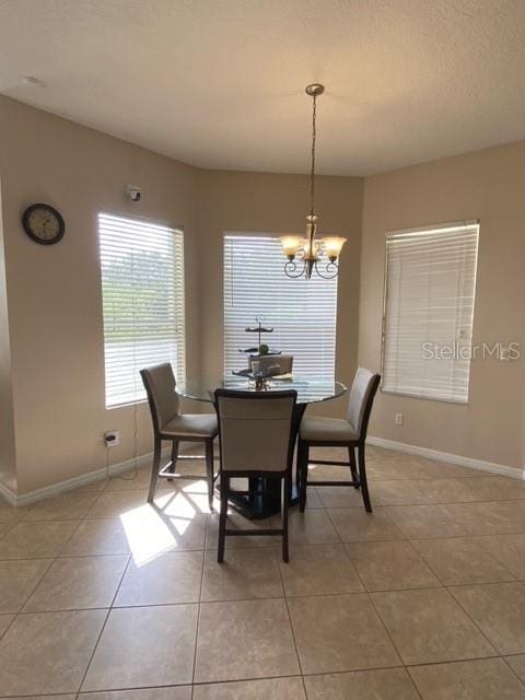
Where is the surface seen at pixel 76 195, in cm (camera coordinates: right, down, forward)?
(-138, -114, 290)

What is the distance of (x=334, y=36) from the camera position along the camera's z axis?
6.21 ft

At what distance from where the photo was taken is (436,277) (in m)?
3.59

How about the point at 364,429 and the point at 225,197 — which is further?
the point at 225,197

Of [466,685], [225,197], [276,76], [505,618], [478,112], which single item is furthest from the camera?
[225,197]

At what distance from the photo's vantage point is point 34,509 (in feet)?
8.90

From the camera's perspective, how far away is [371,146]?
125 inches

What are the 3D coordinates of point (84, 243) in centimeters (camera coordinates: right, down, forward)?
(-134, -81, 297)

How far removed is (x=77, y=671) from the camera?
152 cm

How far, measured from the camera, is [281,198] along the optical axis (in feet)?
12.6

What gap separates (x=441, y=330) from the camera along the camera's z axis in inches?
141

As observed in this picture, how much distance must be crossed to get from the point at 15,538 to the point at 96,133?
9.37 feet

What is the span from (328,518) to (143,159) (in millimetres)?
3186

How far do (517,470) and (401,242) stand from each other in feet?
7.39

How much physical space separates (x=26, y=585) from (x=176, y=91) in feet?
9.41

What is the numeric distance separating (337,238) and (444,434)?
2230 mm

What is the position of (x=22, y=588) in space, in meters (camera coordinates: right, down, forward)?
(-1.19, 1.19, 1.95)

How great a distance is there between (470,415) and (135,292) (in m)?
3.13

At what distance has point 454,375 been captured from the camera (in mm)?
3549

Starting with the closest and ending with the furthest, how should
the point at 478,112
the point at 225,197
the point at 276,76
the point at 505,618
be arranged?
the point at 505,618, the point at 276,76, the point at 478,112, the point at 225,197

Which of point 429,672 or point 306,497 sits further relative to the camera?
point 306,497

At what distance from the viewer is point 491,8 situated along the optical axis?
5.60 ft

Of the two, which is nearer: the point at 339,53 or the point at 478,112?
the point at 339,53
